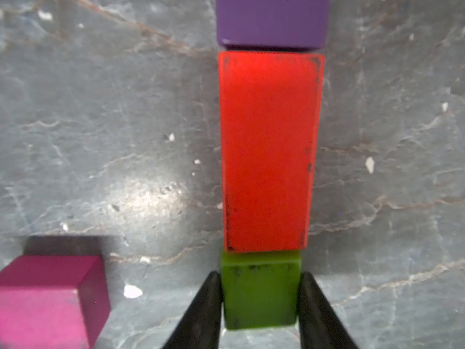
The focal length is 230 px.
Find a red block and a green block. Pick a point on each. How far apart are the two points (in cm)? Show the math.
Red block: pixel (272, 84), depth ≈ 6.4 cm
Green block: pixel (260, 277), depth ≈ 8.2 cm
Difference in the image plane ≈ 5.9 cm
Depth difference = 8.2 − 6.4 = 1.8 cm
Total distance = √(difference in the image plane² + depth difference²) = √(5.9² + 1.8²) = 6.2 cm
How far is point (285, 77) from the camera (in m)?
0.063
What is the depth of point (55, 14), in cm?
6.8
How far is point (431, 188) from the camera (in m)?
0.096
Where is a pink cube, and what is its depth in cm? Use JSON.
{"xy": [45, 296], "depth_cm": 7.9}
